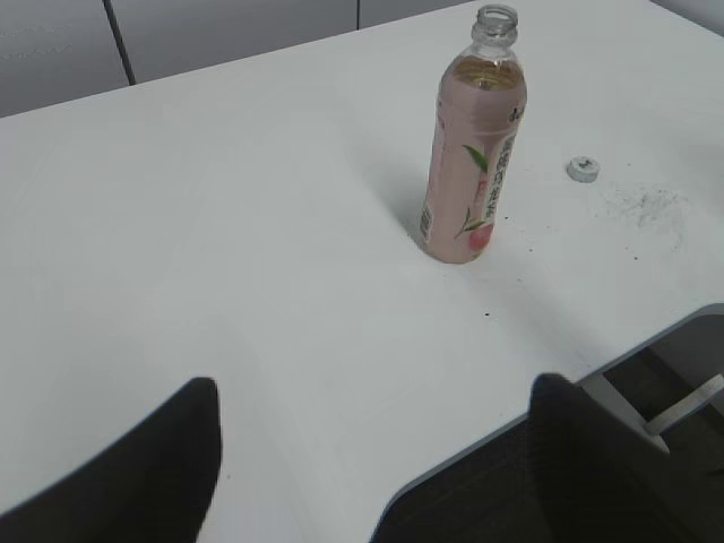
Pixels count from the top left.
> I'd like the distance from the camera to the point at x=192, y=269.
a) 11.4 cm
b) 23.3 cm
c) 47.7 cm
c) 47.7 cm
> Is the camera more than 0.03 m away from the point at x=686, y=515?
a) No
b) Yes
b) Yes
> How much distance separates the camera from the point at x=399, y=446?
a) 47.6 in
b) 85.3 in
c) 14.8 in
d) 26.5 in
c) 14.8 in
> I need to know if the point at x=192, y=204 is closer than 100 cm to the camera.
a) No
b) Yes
b) Yes
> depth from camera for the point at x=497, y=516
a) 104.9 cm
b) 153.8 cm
a) 104.9 cm
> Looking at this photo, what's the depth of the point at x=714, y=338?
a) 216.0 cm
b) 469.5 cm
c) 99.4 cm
c) 99.4 cm
